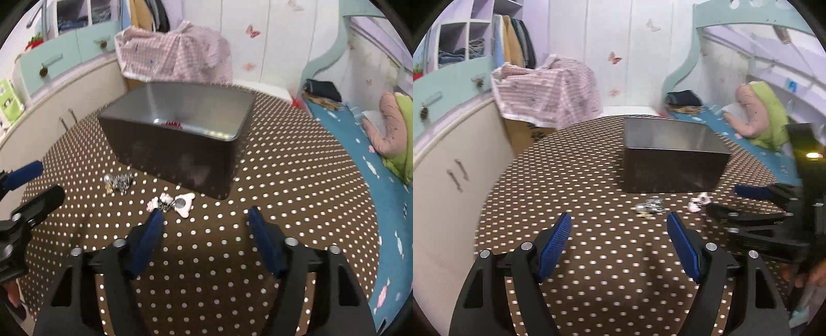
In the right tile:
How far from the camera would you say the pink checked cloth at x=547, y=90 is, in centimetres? 68.1 centimetres
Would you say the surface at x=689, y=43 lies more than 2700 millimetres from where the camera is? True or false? false
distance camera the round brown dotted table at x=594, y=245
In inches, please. 6.1 inches
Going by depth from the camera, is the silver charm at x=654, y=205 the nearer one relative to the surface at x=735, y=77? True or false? true
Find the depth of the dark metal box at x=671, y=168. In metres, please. 0.186 metres
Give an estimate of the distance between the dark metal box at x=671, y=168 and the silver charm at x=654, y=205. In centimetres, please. 5.1 centimetres
